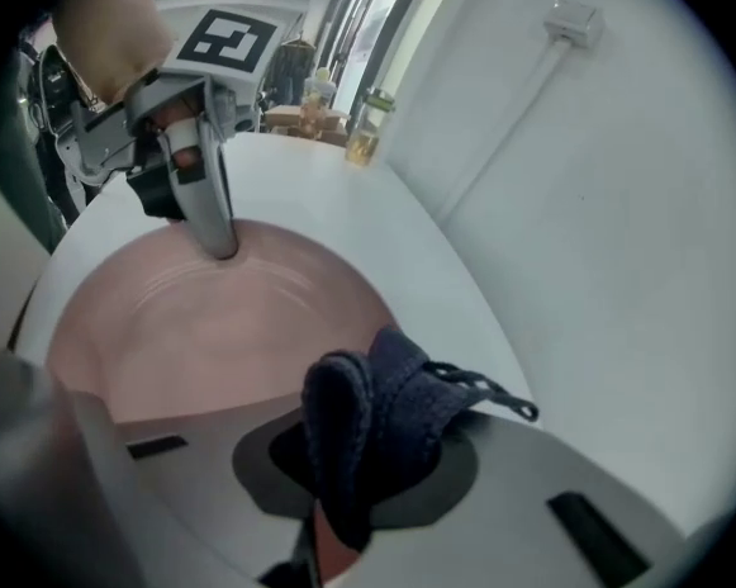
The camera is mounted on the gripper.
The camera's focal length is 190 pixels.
what depth is the point at (297,138) at
[cm] Answer: 40.3 centimetres
How much distance separates the camera from the point at (399,191) in cm? Answer: 39.9 centimetres
Taking 50 centimetres as the threshold, is the point at (480,180) beyond it from the camera? Answer: No
Report the point-to-point distance between the point at (222,160) and the point at (480,180). [cm] Answer: 40.2 centimetres
what is distance of the point at (387,209) to the camera
[cm] Answer: 32.7 centimetres
Order the point at (517,146) and the point at (222,160) by distance to the camera: which is closest? Answer: The point at (222,160)
Now find how far the point at (517,146) is from the point at (297,138). [cm] Answer: 50.4 centimetres
The point at (274,326): less than 20 centimetres from camera? Answer: Yes
